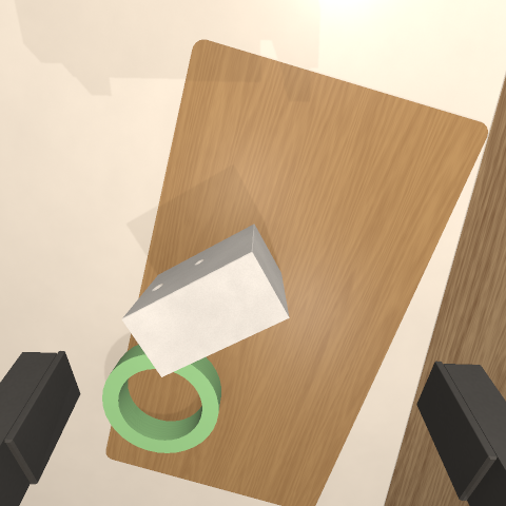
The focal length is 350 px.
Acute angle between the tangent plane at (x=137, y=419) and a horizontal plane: 90 degrees
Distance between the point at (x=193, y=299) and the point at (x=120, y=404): 17.0 centimeters
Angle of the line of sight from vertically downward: 16 degrees
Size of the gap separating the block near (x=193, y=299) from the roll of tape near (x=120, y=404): 2.4 centimeters
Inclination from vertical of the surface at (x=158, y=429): 0 degrees
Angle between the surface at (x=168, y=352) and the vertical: 90 degrees
